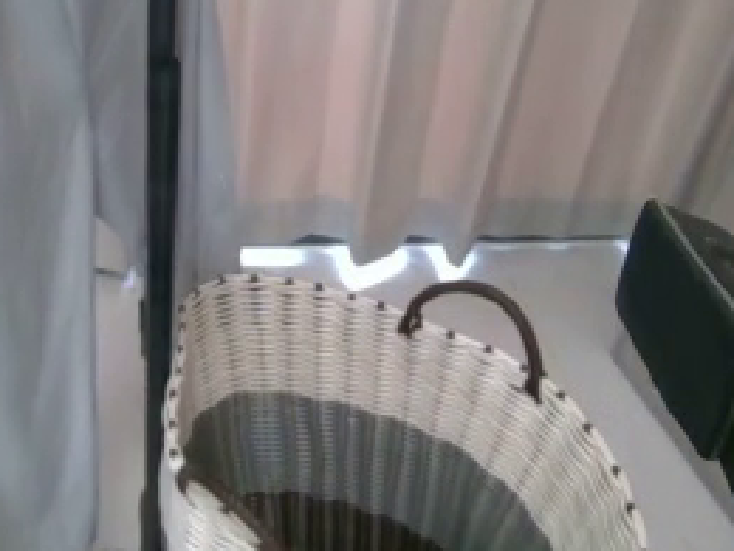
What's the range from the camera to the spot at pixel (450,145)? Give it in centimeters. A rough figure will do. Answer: Roughly 168 centimeters from the viewpoint.
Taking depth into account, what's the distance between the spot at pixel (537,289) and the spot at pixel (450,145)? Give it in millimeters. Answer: My estimate is 328 millimeters.
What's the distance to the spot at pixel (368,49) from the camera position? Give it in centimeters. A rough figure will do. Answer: It's about 151 centimeters away.
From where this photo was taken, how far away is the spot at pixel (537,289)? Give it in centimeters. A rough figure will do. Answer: Estimated at 180 centimeters.
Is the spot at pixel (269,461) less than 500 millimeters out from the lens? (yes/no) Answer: No.
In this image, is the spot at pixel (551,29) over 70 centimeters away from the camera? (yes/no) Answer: Yes.
